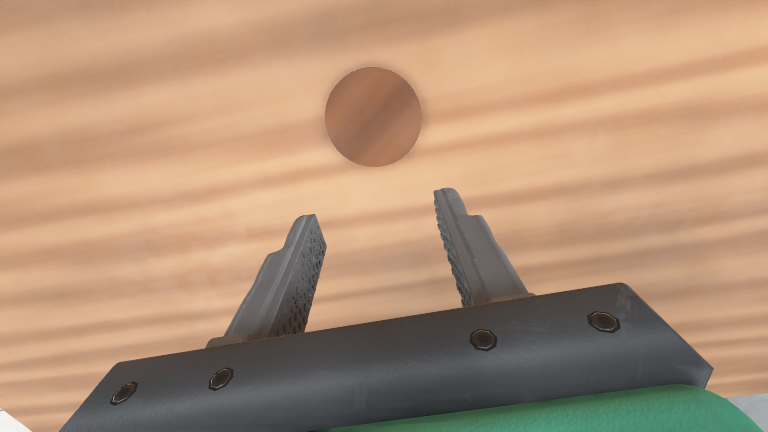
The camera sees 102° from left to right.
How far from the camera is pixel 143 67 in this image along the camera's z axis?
0.243 metres

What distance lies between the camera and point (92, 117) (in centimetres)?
26.1

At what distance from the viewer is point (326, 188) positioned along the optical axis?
0.959ft

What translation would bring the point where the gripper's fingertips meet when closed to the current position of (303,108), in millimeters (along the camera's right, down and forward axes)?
(-63, -90, 106)

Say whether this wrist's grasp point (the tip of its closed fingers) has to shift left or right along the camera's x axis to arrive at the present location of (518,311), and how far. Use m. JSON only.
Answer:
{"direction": "right", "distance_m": 0.029}

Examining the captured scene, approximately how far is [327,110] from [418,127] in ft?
0.249

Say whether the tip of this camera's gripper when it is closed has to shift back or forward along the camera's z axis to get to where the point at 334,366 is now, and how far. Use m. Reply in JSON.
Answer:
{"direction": "back", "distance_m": 0.095}

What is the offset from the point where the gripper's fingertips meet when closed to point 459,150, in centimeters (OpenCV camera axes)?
(6.9, -5.9, 12.3)

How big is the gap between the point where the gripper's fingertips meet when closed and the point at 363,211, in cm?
15.2

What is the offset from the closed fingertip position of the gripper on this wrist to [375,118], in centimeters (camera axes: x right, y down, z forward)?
(-0.4, -8.2, 10.6)

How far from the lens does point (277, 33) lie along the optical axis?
0.233 meters

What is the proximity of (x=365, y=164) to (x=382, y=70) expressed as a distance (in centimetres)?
7.7

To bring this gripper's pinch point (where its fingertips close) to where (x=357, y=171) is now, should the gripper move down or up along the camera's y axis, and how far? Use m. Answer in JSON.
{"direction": "up", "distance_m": 0.042}

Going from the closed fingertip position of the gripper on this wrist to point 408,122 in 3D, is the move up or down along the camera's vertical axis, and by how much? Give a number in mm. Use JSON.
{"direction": "up", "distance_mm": 79}

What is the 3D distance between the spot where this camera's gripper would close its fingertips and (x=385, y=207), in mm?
150

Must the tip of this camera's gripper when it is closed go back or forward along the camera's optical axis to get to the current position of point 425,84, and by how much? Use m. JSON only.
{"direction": "forward", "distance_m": 0.098}

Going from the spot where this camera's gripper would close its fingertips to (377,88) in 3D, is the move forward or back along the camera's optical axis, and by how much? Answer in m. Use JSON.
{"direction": "forward", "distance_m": 0.095}

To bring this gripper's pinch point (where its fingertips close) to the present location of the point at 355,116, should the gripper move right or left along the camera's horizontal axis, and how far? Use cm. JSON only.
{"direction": "left", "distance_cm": 2.0}

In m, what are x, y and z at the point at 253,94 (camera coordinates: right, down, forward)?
(-0.105, -0.098, 0.253)

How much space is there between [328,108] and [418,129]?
0.076 meters
